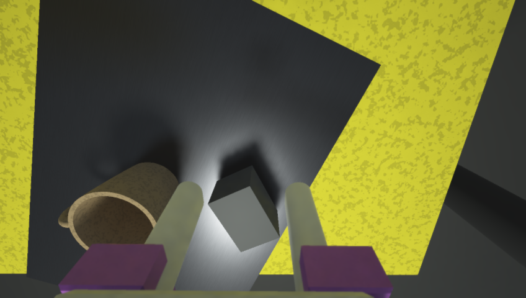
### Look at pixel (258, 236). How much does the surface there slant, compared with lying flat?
0°

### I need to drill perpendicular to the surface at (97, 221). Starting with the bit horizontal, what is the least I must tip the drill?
5°

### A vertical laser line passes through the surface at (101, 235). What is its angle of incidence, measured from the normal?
86°

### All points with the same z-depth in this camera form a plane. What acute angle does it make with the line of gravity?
68°

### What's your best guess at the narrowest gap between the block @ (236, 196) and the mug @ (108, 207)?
4.6 cm

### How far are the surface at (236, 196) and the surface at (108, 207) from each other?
16.0 cm

